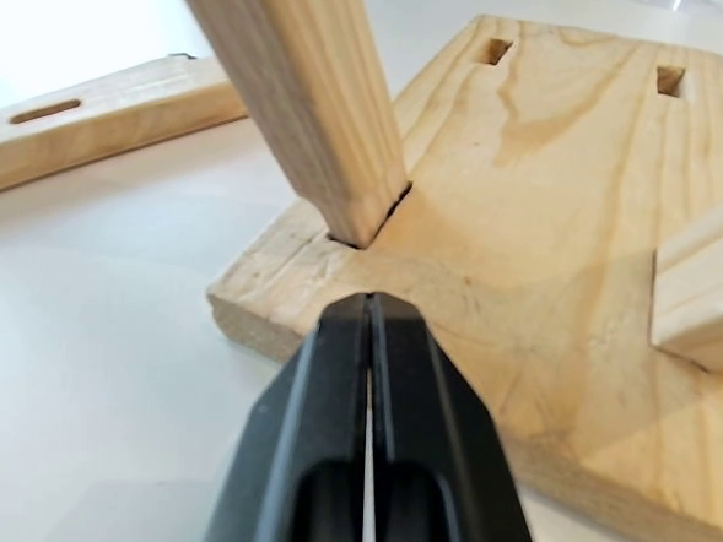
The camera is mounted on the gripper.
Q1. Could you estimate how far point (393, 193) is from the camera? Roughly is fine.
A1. The camera is 13 centimeters from point (393, 193).

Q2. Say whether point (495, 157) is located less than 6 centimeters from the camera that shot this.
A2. no

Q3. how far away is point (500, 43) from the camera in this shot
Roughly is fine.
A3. 21 centimeters or so.

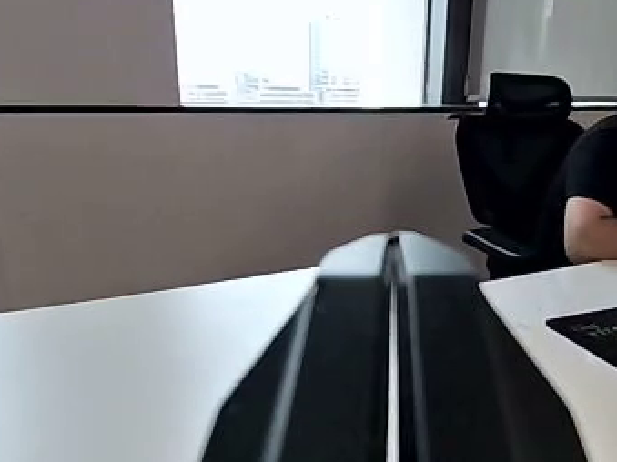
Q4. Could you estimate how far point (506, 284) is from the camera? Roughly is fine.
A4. The camera is 71 centimeters from point (506, 284).

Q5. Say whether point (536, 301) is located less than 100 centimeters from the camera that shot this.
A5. yes

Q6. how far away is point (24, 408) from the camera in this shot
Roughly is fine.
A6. 50 centimeters or so.

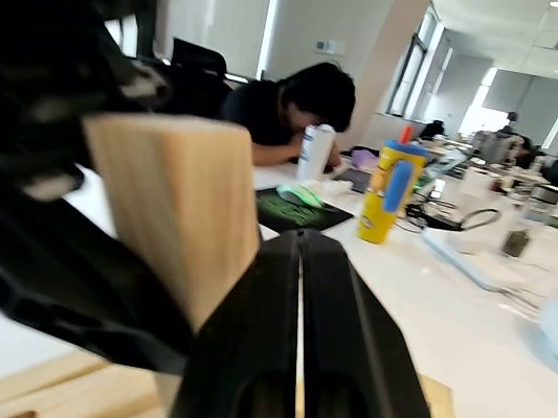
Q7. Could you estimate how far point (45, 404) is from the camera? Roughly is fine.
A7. The camera is 21 centimeters from point (45, 404).

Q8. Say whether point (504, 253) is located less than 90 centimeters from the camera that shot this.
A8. yes

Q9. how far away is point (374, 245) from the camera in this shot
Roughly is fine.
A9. 60 centimeters or so.

